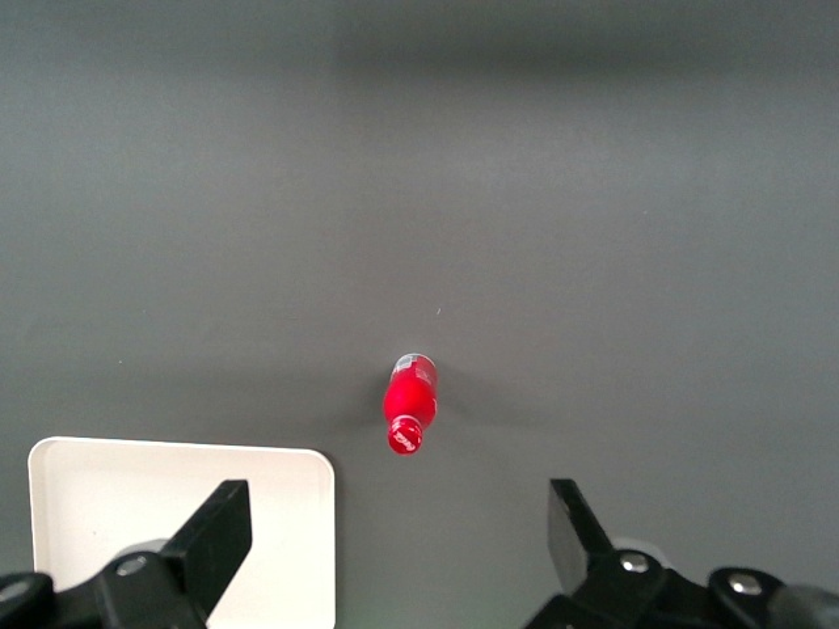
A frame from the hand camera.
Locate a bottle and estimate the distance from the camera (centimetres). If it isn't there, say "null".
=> x=408, y=400, 46 cm
